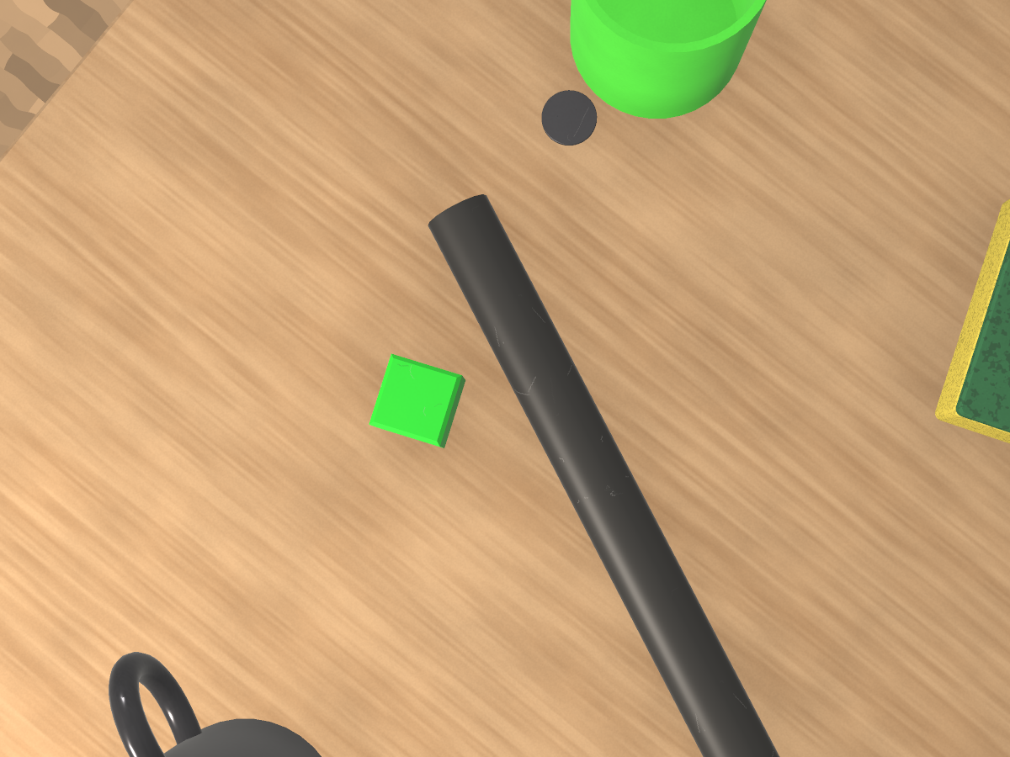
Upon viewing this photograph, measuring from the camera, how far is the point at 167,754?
0.53 metres

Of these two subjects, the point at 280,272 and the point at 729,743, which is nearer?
the point at 729,743

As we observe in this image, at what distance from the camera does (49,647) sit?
0.59m

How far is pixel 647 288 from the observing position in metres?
0.60

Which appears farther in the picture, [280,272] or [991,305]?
[280,272]

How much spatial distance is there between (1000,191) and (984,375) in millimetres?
85

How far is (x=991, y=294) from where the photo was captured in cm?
56.5

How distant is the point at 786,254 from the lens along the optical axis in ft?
1.96

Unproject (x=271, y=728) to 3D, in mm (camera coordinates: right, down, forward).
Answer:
(-87, 131, 579)

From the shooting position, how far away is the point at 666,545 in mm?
572

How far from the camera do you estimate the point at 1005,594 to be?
1.923 ft

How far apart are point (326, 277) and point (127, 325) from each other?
0.261 ft

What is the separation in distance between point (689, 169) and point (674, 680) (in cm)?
19.5

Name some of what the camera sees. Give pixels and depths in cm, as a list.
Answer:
- coin [569, 118]: 60.2 cm

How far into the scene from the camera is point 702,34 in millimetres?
601

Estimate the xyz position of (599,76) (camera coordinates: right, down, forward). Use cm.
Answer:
(3.5, -11.2, 57.6)

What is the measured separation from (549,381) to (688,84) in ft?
0.39

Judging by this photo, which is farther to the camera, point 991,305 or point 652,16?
point 652,16
